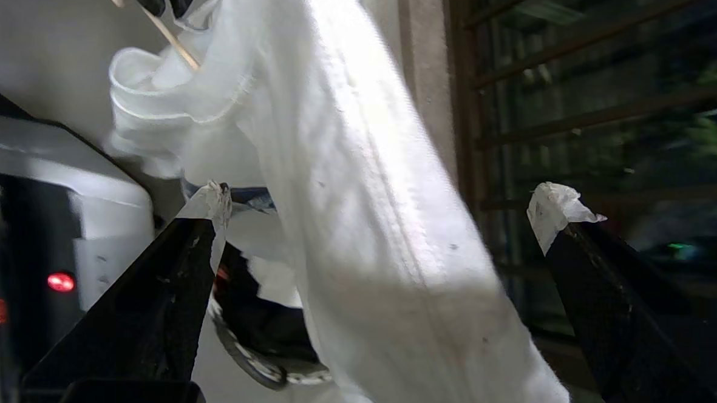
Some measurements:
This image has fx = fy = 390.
When you look at this picture and think about how far things are from the camera, which would you say is nearer, the surface at (485, 156) or the surface at (130, 232)? -> The surface at (130, 232).
When you look at this picture and think about how far things are from the camera, which would you say is nearer, the surface at (266, 360) or the surface at (104, 17)? -> The surface at (266, 360).
When you look at this picture and think about how far things are from the camera, which would you say is nearer, the surface at (73, 307) or the surface at (598, 42)? -> The surface at (73, 307).
Estimate the distance between the camera and the surface at (78, 309). I need it in millimetres. -> 507 millimetres.
